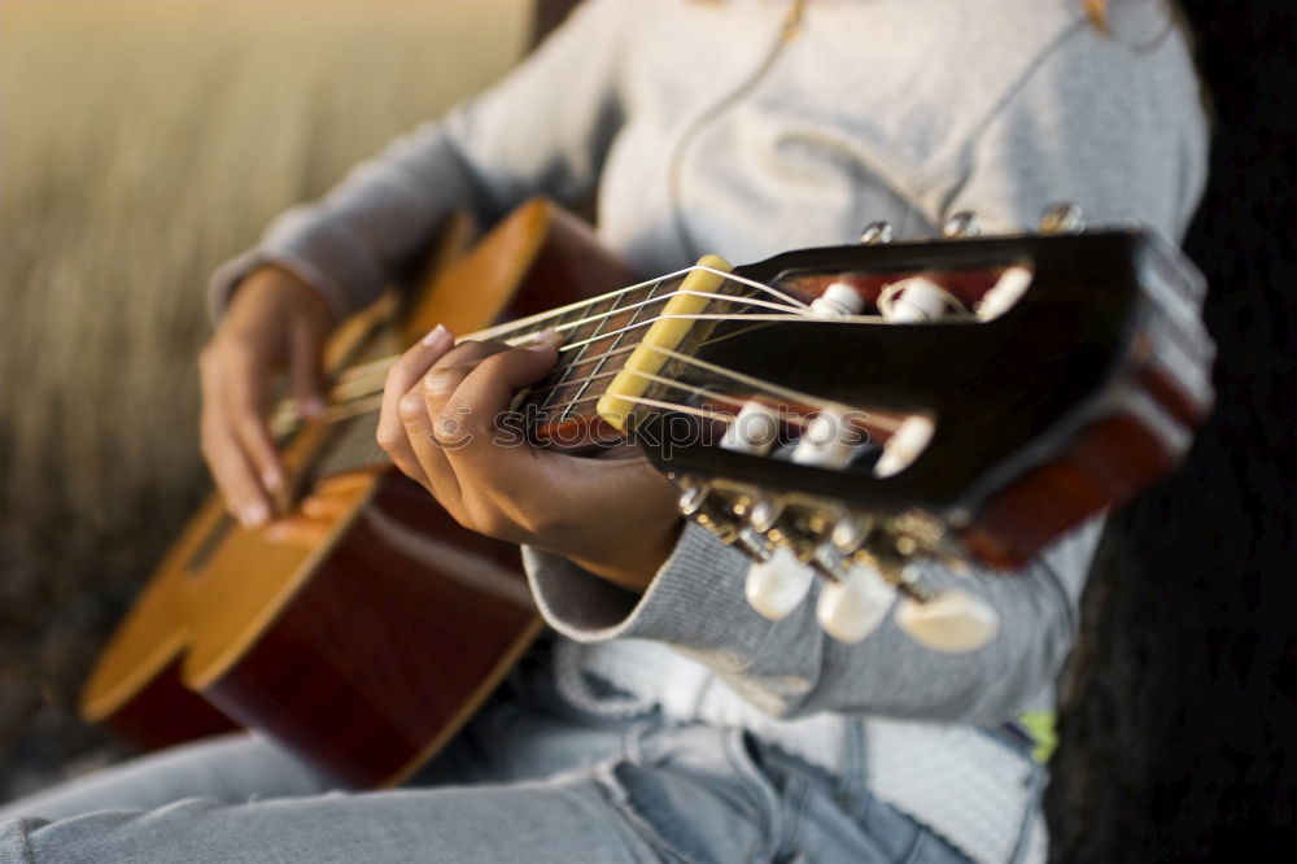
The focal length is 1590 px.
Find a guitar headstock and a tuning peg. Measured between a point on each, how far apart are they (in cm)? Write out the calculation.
Guitar headstock: pixel (916, 408), depth ≈ 39.0 cm
Tuning peg: pixel (948, 622), depth ≈ 37.2 cm
Difference across the image ≈ 5.1 cm
Depth difference = 39.0 − 37.2 = 1.8 cm
Distance = √(difference across the image² + depth difference²) = √(5.1² + 1.8²) = 5.4 cm
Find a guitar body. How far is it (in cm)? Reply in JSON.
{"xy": [362, 564], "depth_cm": 70.5}
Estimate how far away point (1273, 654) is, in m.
0.70
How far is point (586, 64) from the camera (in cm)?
90.5
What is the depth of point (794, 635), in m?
0.56
